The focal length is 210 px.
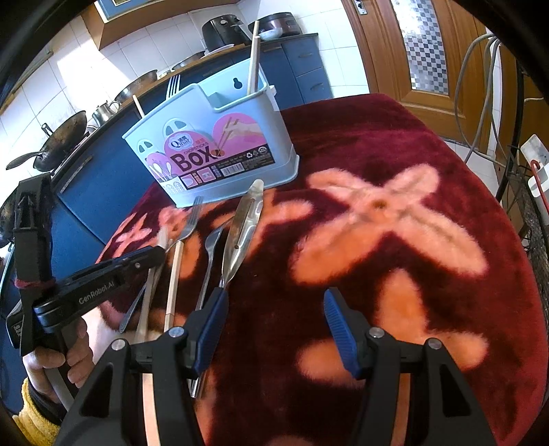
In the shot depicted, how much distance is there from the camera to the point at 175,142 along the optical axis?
0.197 meters

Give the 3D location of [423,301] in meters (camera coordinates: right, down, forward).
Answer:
(0.085, 0.037, 0.096)

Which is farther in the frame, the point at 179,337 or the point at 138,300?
the point at 138,300

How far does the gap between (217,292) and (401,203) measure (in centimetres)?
15.3

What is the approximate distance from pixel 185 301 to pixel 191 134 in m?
0.165

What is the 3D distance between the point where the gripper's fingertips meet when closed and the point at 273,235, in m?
0.060

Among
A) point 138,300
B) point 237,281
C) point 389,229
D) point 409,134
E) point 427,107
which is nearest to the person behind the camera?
point 389,229

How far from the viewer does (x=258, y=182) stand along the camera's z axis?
8.51 inches

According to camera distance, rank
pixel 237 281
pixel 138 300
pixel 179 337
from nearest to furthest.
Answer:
pixel 179 337
pixel 237 281
pixel 138 300

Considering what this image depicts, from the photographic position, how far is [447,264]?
0.101 m

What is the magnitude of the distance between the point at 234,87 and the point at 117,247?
0.984ft

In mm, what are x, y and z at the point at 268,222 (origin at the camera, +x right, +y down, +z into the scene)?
(-6, -14, 189)

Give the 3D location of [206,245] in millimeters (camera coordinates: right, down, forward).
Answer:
(-62, 7, 183)

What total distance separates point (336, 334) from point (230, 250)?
0.112m

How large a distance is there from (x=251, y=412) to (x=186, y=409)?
0.242 ft

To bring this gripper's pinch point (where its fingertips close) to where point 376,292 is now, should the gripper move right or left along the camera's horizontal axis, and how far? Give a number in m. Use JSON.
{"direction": "right", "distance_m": 0.059}

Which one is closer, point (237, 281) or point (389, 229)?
point (389, 229)

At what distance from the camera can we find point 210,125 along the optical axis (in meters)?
0.182

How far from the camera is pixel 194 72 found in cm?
57.5

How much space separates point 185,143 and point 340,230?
18.1 centimetres

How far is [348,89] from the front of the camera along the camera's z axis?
117.0 centimetres

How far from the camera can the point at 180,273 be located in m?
0.185

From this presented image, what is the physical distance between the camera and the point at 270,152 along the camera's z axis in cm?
20.6

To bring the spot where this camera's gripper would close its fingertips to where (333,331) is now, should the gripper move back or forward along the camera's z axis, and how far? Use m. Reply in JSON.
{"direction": "back", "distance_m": 0.034}

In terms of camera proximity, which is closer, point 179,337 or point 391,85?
point 179,337

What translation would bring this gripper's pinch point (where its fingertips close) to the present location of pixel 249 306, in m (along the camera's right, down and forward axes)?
(-0.019, 0.011, 0.011)

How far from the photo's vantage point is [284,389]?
0.315ft
